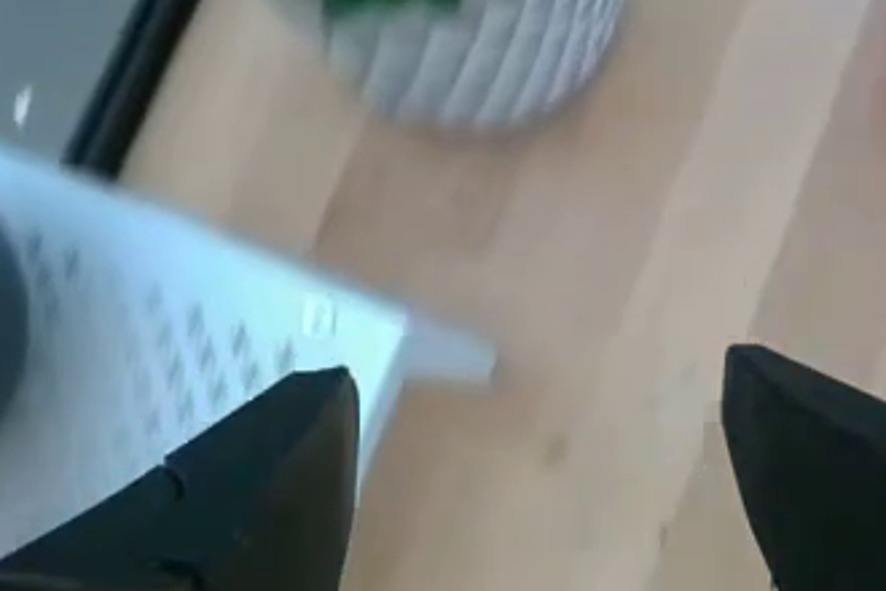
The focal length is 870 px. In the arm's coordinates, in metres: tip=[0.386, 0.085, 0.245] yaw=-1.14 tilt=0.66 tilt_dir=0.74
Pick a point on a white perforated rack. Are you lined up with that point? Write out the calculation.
White perforated rack: at (127, 353)
Where the gripper would land if it went straight down: (622, 440)
Offset right in the picture: about -0.134 m
Offset up in the picture: about 0.021 m
Picture right, in the arm's axes = (cos(yaw), sin(yaw)) = (cos(-1.14), sin(-1.14)) = (0.418, -0.909)
Picture up, in the arm's axes = (-sin(yaw), cos(yaw)) = (0.909, 0.418)
Move = offset right * picture right + offset up * picture up = -0.134 * (0.418, -0.909) + 0.021 * (0.909, 0.418) = (-0.037, 0.131) m
New position = tip + move = (0.386, 0.085) + (-0.037, 0.131) = (0.349, 0.216) m
Length of the move = sqrt((-0.037)^2 + 0.131^2) = 0.136 m
Lined up (within 0.02 m)? 0.136 >= 0.02, so no
